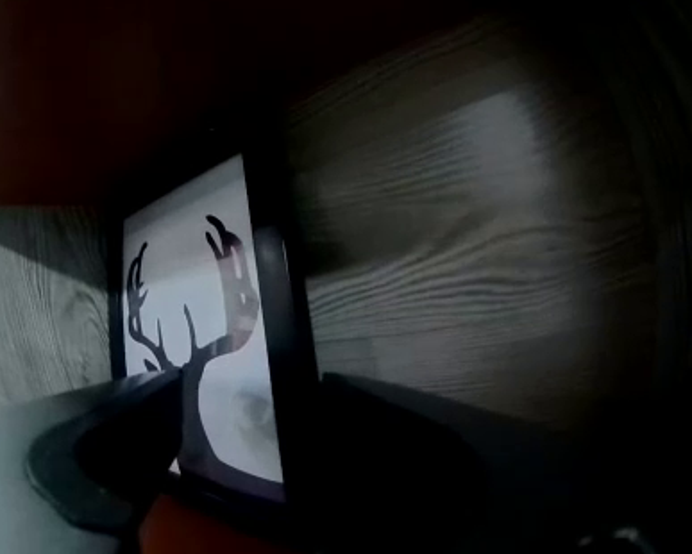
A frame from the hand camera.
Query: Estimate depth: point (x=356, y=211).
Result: I'd estimate 114 mm.
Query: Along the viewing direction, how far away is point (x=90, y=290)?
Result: 130 mm.
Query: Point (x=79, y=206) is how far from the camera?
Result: It's 122 mm away.
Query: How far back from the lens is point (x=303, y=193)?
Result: The camera is 120 mm from point (x=303, y=193).
